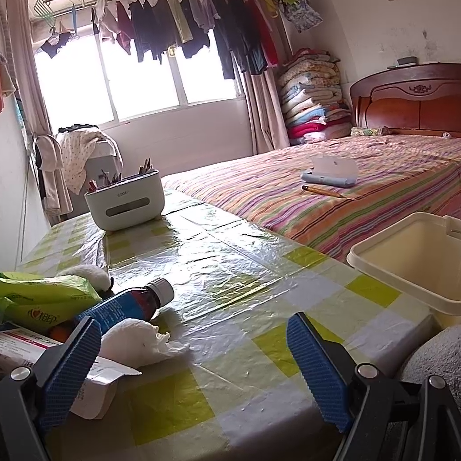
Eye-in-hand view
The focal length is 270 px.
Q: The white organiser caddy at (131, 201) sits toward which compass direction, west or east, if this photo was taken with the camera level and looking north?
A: west
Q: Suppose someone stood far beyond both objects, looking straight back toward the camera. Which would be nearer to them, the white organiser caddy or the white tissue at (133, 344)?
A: the white organiser caddy
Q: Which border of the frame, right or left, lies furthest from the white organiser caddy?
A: right
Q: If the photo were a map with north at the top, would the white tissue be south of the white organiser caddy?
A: yes
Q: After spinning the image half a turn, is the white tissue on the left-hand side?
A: no
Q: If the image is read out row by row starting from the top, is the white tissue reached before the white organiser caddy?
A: no
